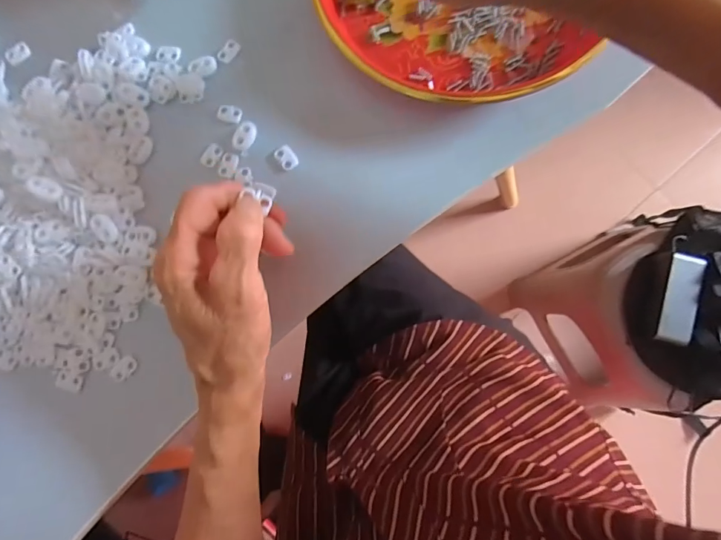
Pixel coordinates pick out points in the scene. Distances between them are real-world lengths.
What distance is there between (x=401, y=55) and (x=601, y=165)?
2.805 feet

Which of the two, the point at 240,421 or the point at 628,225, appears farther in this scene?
the point at 628,225

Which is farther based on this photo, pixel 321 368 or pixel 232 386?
pixel 321 368

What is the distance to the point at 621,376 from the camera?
0.68 meters

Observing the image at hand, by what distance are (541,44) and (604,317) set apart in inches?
21.13

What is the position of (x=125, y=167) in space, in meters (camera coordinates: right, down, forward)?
(-0.171, -0.075, 0.304)

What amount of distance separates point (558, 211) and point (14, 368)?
1.03 m

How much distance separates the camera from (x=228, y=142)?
30.7 cm

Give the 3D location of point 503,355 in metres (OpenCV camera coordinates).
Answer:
(0.138, 0.083, 0.403)

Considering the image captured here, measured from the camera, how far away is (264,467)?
41.8 centimetres

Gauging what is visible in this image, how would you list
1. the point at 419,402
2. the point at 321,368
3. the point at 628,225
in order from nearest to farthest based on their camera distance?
the point at 419,402 < the point at 321,368 < the point at 628,225

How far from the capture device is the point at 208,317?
212 mm

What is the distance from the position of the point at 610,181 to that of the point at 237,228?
1.02 meters

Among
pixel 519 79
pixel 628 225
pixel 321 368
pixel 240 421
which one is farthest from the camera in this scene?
pixel 628 225

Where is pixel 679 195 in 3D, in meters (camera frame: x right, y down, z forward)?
(0.720, -0.169, 0.942)

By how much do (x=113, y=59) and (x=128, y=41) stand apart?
0.062ft

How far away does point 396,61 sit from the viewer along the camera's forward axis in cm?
29.9

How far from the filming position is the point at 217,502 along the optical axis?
0.24 metres

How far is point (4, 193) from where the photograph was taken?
11.87 inches

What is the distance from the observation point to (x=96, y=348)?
293 mm

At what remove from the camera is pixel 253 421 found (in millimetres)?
251

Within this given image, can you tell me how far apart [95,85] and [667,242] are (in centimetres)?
75.1

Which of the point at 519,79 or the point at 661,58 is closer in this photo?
the point at 661,58
